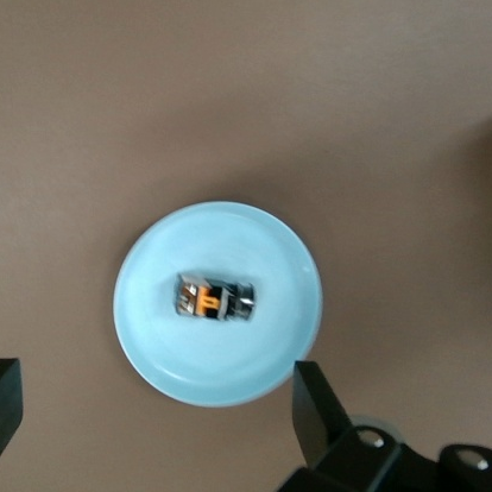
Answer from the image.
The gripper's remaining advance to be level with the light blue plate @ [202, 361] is 25.5 cm.
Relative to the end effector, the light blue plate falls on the right.
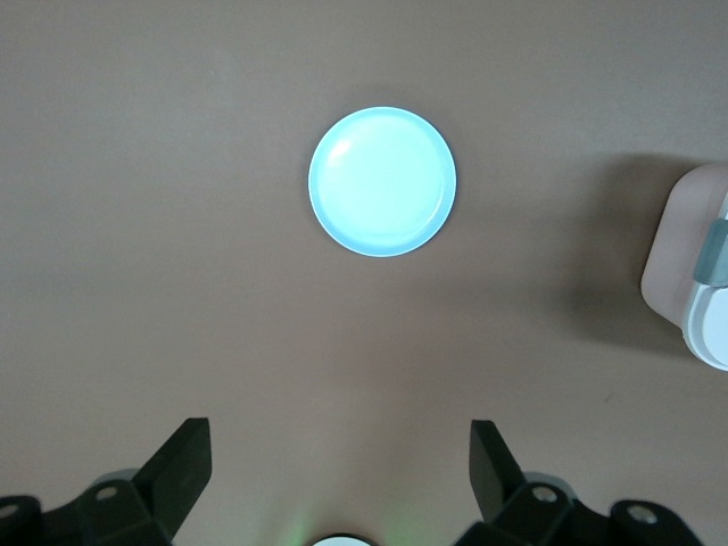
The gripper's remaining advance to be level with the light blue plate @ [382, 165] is 41.4 cm.
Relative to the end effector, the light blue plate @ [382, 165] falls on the right.
